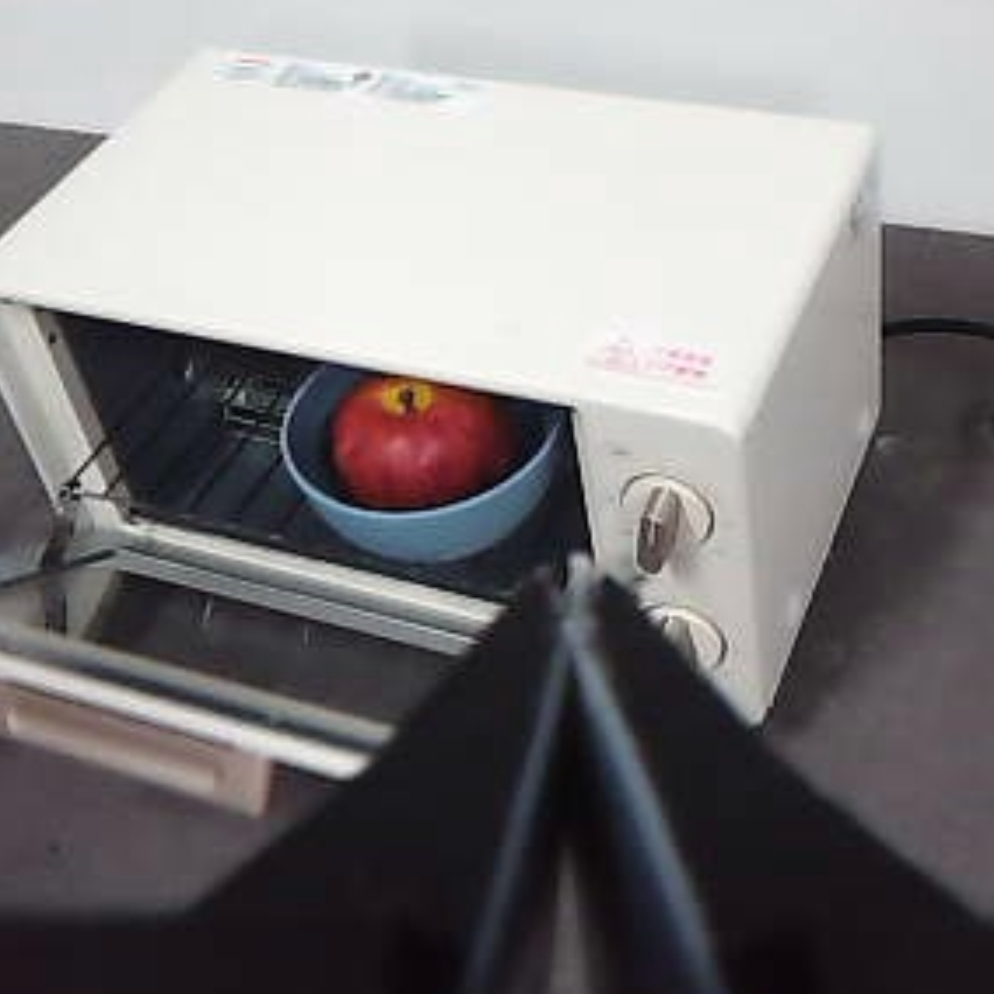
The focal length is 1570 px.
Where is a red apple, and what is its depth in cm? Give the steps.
Location: (414, 439)
Edge pixels: (334, 442), (516, 442)
Size in pixels = 516 - 334 = 182 px
Actual size: about 7.6 cm
Depth = focal length * actual size / size in pixels = 1570 * 7.6 / 182 = 65.6 cm
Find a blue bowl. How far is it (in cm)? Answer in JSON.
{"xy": [467, 526], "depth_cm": 63.6}
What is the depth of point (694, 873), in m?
0.083
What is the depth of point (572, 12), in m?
0.953
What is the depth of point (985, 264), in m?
0.944
